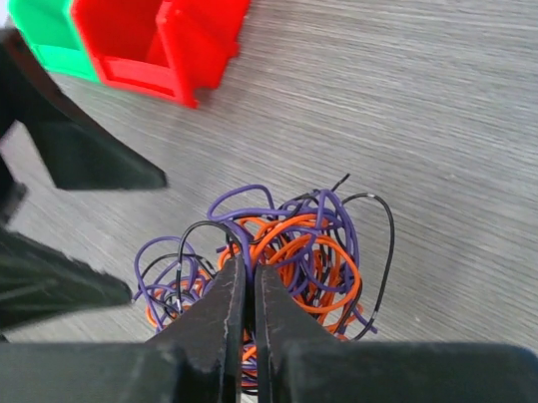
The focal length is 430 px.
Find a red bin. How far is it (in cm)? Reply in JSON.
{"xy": [134, 32], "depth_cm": 38.3}
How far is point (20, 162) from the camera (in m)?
0.503
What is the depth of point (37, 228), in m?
0.459
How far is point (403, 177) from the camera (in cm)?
25.5
